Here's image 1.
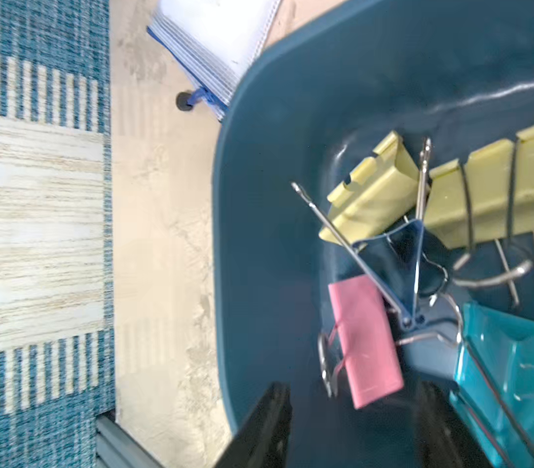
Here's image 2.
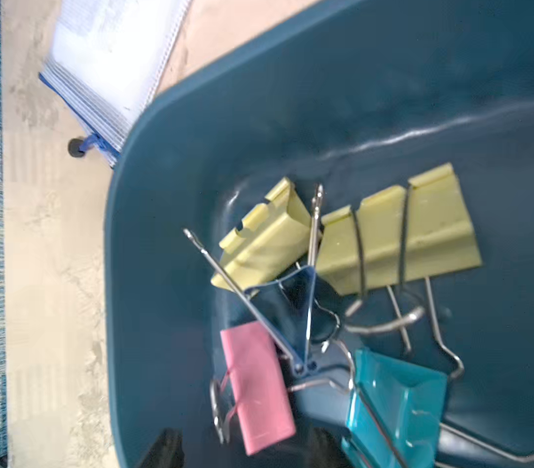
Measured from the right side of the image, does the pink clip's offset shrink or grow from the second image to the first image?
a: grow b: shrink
b
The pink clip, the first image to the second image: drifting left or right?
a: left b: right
a
